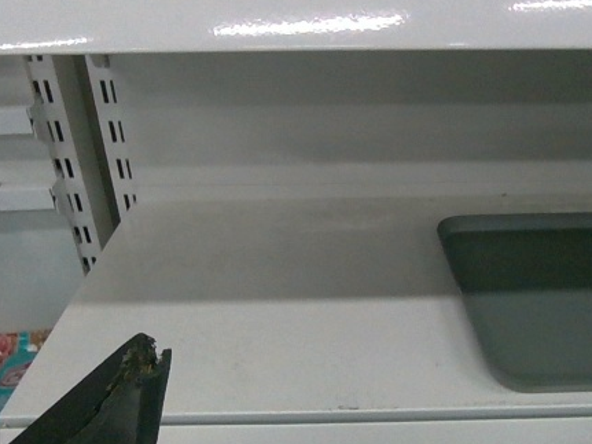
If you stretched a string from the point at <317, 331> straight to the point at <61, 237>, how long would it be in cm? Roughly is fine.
42 cm

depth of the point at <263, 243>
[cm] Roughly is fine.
61 cm

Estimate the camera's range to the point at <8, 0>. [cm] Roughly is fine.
25 cm

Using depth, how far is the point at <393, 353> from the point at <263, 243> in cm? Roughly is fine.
22 cm

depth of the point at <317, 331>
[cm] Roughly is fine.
48 cm

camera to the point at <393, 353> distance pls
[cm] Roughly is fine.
44 cm

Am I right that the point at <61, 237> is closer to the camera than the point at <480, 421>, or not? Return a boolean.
False

